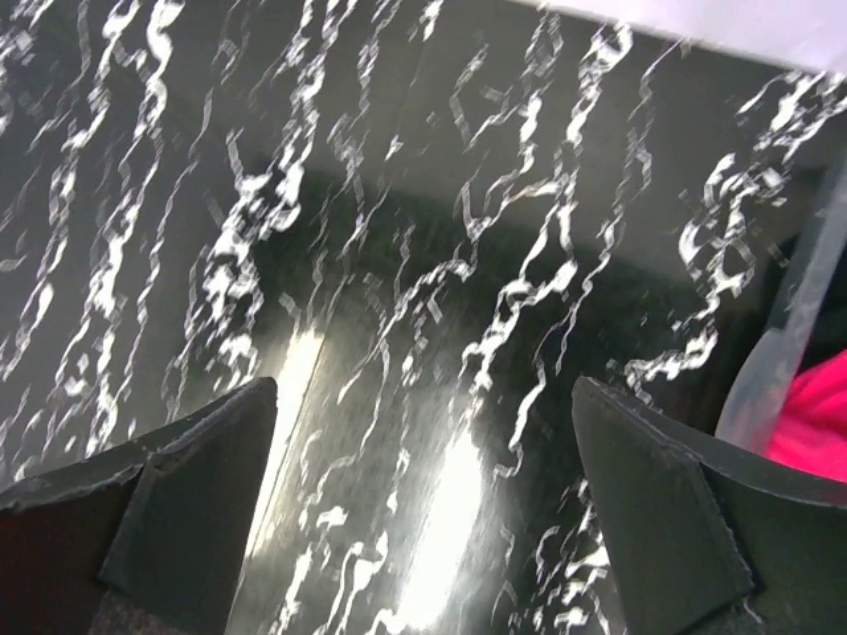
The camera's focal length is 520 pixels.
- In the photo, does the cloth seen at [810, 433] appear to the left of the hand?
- No.
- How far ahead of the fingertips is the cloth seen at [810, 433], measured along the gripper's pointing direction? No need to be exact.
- Looks like 0.05m.
